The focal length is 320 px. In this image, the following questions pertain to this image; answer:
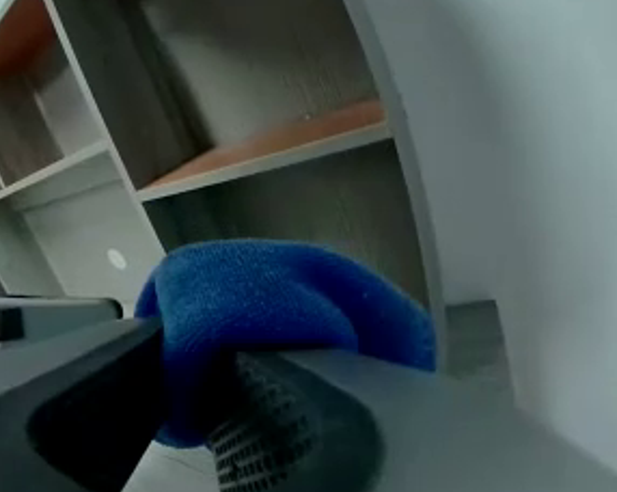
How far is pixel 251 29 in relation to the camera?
0.30 m

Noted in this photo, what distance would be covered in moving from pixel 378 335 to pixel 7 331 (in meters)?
0.19

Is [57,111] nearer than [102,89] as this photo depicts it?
No

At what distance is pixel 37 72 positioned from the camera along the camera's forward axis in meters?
0.37

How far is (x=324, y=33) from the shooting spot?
0.29m

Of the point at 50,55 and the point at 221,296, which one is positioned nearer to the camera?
the point at 221,296

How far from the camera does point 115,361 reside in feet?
0.24

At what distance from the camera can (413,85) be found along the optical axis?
1.033 feet

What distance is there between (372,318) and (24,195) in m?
0.79

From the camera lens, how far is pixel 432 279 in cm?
27.4

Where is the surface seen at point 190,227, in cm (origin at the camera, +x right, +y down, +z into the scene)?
(-13.5, -1.8, 37.0)

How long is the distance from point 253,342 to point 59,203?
677 millimetres

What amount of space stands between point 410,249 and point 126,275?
521 millimetres

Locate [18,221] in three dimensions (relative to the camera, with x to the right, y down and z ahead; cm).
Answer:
(-70.9, -1.7, 61.1)

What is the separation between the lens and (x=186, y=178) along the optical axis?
0.892 ft

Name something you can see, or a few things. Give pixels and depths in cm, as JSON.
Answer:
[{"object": "blue cloth", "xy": [277, 303], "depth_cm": 9.8}]

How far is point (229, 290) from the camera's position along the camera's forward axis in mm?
97

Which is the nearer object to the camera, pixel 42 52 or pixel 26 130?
pixel 42 52
